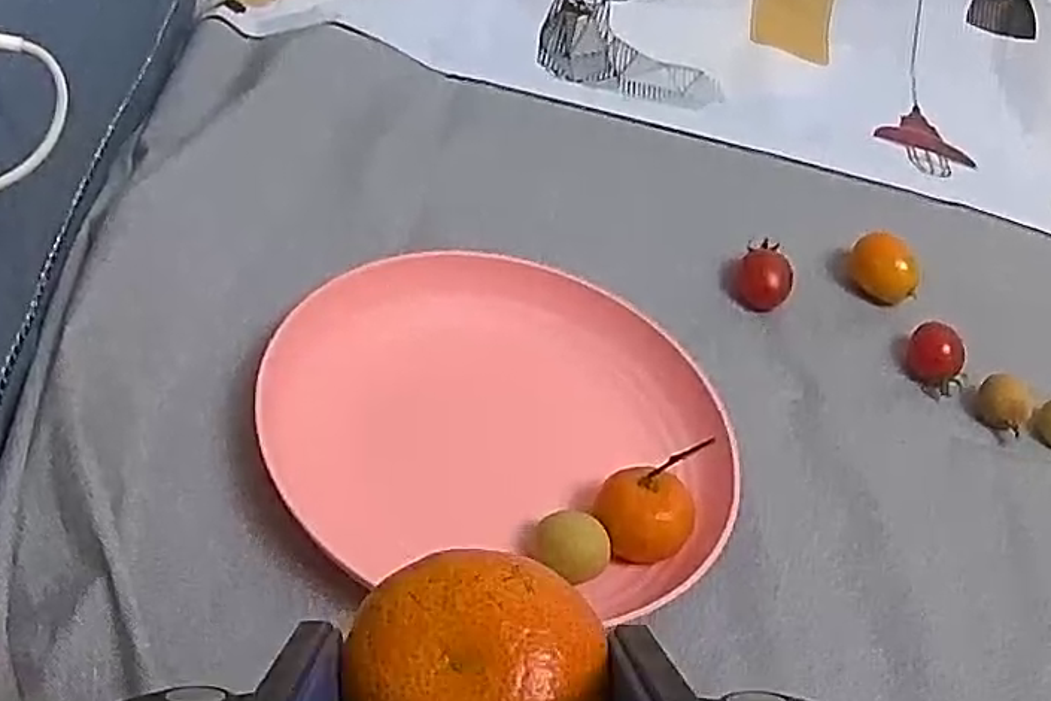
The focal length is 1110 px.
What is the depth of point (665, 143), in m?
0.659
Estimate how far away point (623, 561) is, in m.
0.429
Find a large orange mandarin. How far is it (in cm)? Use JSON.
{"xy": [473, 659], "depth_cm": 13.0}
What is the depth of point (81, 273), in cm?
45.5
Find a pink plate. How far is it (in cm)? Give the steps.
Position in the image: (439, 397)
Endpoints: (255, 391), (736, 468)
Size in pixels = √((736 - 255)² + (468 - 391)²) = 487 px
Real size ≈ 20.0 cm
Distance from the camera = focal length · real size / size in pixels = 1110 · 20.0 / 487 = 45.6 cm
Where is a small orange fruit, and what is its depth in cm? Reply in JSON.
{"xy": [886, 269], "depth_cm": 57.9}
